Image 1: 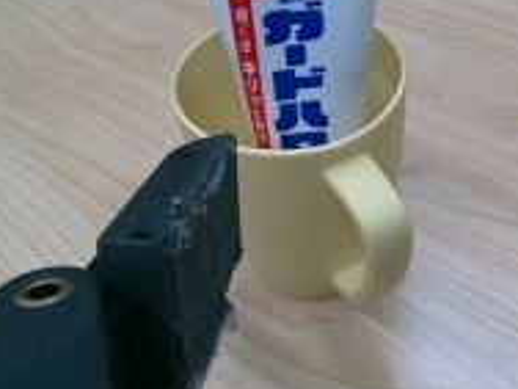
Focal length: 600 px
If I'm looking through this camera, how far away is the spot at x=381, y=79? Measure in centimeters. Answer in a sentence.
The distance between the lens and the spot at x=381, y=79 is 23.1 cm.
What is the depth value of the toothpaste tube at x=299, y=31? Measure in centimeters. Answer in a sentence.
The z-distance from the camera to the toothpaste tube at x=299, y=31 is 19.0 cm.
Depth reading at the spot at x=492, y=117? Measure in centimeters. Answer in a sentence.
The spot at x=492, y=117 has a depth from the camera of 32.7 cm.
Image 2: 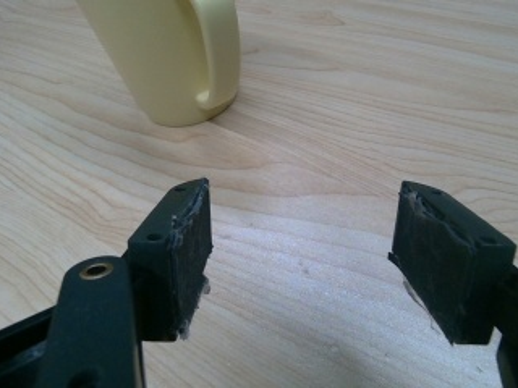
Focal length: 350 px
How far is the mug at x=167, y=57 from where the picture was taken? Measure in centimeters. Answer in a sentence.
Along the camera's viewing axis, the mug at x=167, y=57 is 18.1 cm out.
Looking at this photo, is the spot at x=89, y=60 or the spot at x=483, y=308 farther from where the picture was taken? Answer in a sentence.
Ranking the spot at x=89, y=60 and the spot at x=483, y=308 by depth, the farther comes out as the spot at x=89, y=60.
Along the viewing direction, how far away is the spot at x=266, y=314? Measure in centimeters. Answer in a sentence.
From where the picture was taken, the spot at x=266, y=314 is about 14.8 cm away.
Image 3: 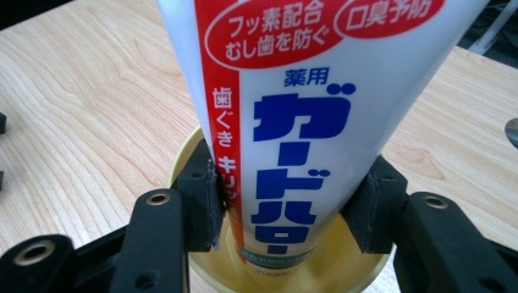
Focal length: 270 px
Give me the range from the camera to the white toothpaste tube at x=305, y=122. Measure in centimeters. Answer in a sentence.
From where the picture was taken, the white toothpaste tube at x=305, y=122 is about 5.7 cm away.
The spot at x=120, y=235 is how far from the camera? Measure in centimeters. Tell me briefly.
The depth at the spot at x=120, y=235 is 6.8 cm.
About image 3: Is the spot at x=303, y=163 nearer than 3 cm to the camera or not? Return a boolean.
false
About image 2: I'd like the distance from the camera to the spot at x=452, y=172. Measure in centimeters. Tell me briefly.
The spot at x=452, y=172 sits 18.2 cm from the camera.
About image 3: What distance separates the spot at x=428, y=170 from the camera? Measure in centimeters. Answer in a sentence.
In camera coordinates, the spot at x=428, y=170 has a depth of 21.1 cm.
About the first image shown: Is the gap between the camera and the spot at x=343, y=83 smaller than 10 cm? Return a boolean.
false
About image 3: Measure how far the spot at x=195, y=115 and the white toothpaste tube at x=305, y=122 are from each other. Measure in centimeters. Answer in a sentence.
A string stretched from the spot at x=195, y=115 to the white toothpaste tube at x=305, y=122 would measure 21.0 cm.
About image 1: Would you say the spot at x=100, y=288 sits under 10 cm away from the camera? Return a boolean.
true
